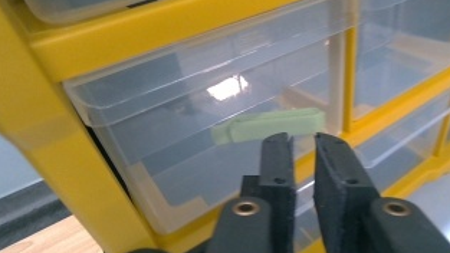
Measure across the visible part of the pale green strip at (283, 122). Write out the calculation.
Physical span ≈ 5.3 cm
Edges: (214, 131), (324, 118)
Span in the image = √((324 - 214)² + (131 - 118)²) = 111 px
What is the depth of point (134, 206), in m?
0.122
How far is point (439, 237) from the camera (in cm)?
6.3
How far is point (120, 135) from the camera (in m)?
0.106
